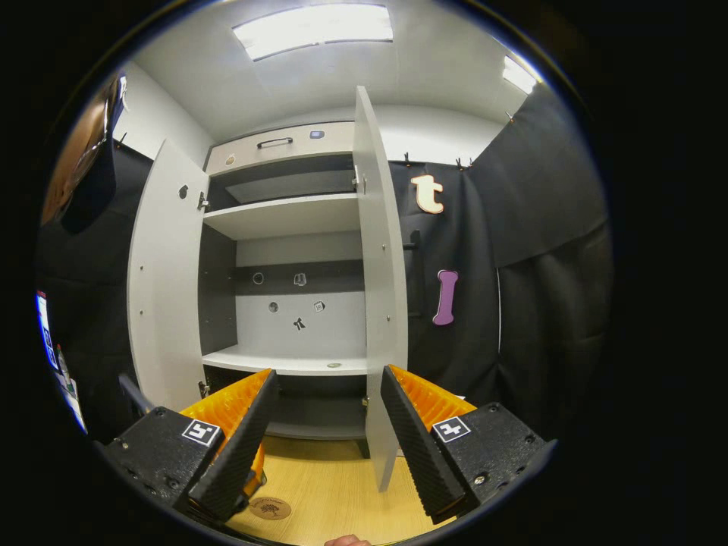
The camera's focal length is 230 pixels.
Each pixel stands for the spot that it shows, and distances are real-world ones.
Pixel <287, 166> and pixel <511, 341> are 120 centimetres apart.
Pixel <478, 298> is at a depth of 98 centimetres.
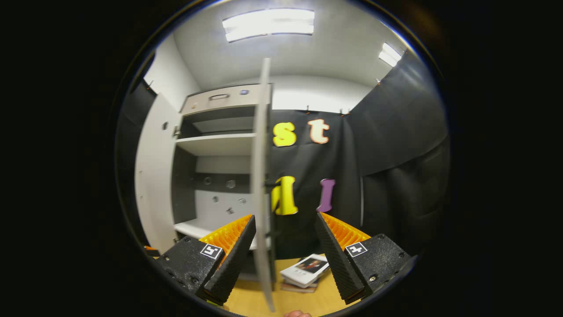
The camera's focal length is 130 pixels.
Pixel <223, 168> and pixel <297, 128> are 61 centimetres apart.
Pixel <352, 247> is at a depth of 7 centimetres.
